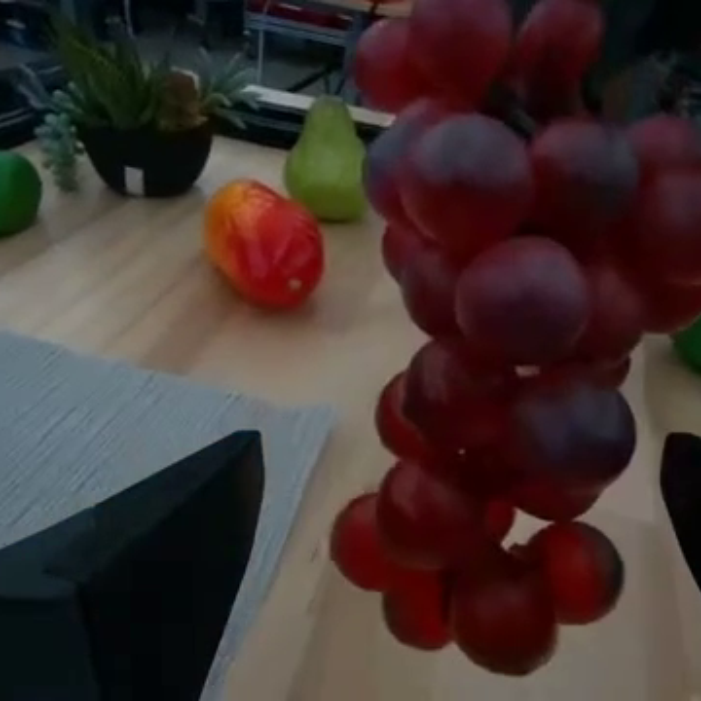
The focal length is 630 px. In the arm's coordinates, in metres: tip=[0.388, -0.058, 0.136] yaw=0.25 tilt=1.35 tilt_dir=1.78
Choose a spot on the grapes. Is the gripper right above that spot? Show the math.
Grapes: at (528, 310)
Going straight down, the gripper lands at: (473, 465)
Error right in the picture ~ 0.000 m
Error up in the picture ~ -0.002 m
Picture right, in the arm's axes = (cos(yaw), sin(yaw)) = (cos(0.25), sin(0.25)) = (0.969, 0.247)
Picture up, in the arm's axes = (-sin(yaw), cos(yaw)) = (-0.247, 0.969)
Move = error right * picture right + error up * picture up = 0.000 * (0.969, 0.247) + (-0.002) * (-0.247, 0.969) = (0.000, -0.002) m
New position = tip + move = (0.388, -0.058) + (0.000, -0.002) = (0.388, -0.060) m
Distance to move = sqrt(0.000**2 + (-0.002)**2) = 0.002 m
Lined up (within 0.02 m)? 0.002 < 0.02, so yes
